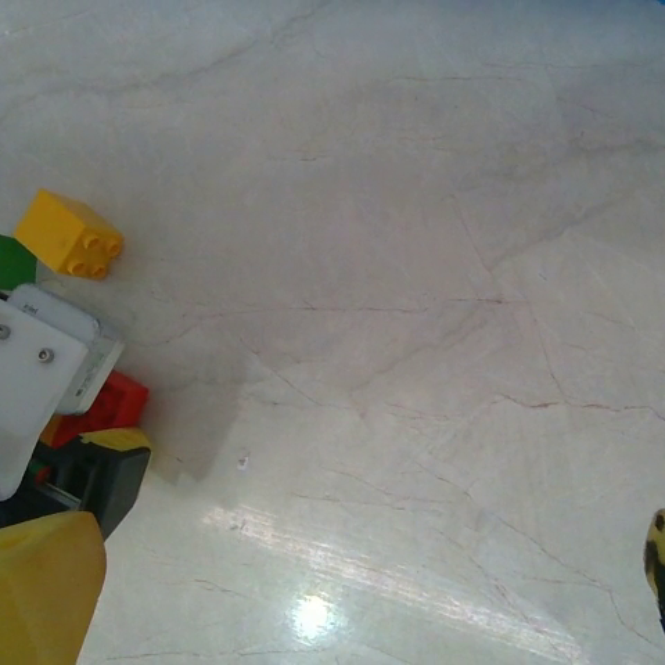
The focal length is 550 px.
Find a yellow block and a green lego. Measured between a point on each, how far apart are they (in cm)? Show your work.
Yellow block: pixel (68, 236), depth ≈ 29.1 cm
Green lego: pixel (3, 263), depth ≈ 31.2 cm
Gap in the image plane ≈ 5.1 cm
Depth gap = 31.2 − 29.1 = 2.1 cm
Total distance = √(gap in the image plane² + depth gap²) = √(5.1² + 2.1²) = 5.5 cm
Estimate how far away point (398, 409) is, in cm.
27.6
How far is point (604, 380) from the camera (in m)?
0.252
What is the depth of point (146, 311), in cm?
31.3
